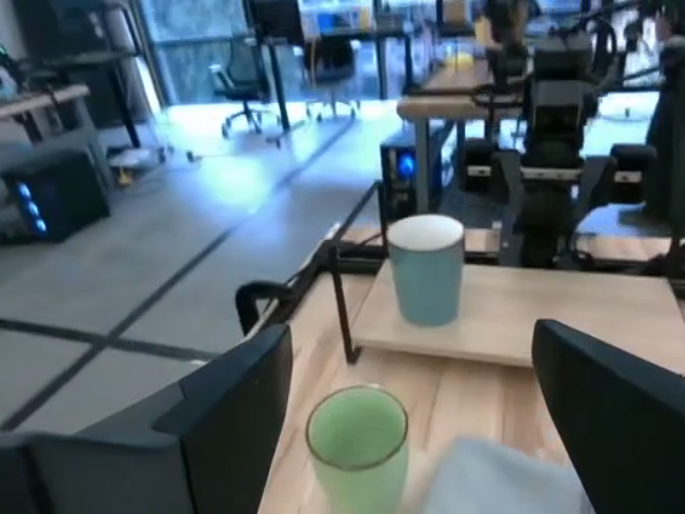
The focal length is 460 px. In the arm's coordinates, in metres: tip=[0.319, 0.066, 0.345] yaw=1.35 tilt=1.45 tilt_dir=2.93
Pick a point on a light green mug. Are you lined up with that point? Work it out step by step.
Light green mug: pixel (357, 437)
Where the gripper would land if lowered straight down: below the image
Error right in the image ≈ -0.040 m
Error up in the image ≈ 0.213 m
Image right, in the arm's axes = (cos(yaw), sin(yaw)) = (cos(1.35), sin(1.35)) = (0.219, 0.976)
Image up, in the arm's axes = (-sin(yaw), cos(yaw)) = (-0.976, 0.219)
Move = error right × image right + error up × image up = -0.040 × (0.219, 0.976) + 0.213 × (-0.976, 0.219) = (-0.217, 0.008) m
Goal = tip + move = (0.319, 0.066) + (-0.217, 0.008) = (0.102, 0.074) m
Length of the move = √((-0.217)² + 0.008²) = 0.217 m
Lined up (within 0.02 m)? 0.217 ≥ 0.02, so no
